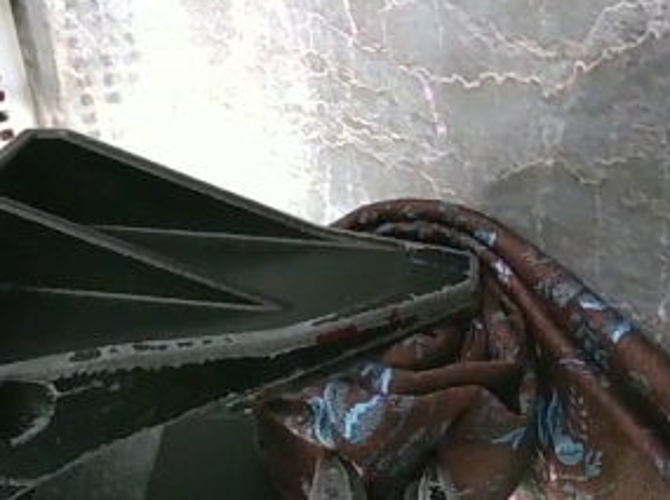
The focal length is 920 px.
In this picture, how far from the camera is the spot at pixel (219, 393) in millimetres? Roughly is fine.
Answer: 132mm
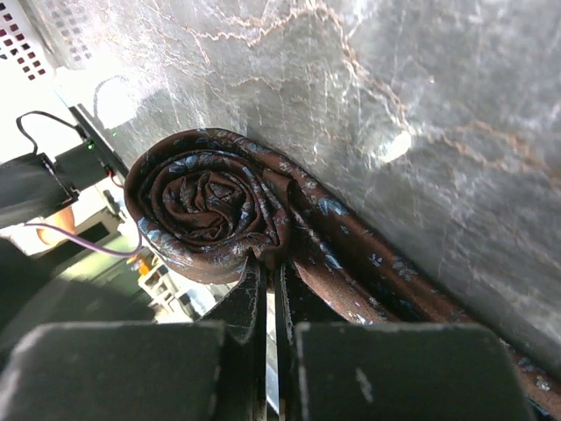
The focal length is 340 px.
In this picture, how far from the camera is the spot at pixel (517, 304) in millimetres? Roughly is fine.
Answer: 81mm
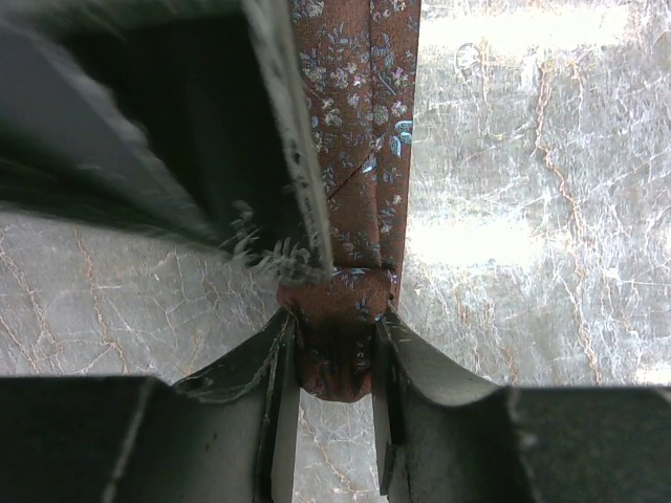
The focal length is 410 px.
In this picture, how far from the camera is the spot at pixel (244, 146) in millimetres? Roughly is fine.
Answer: 64mm
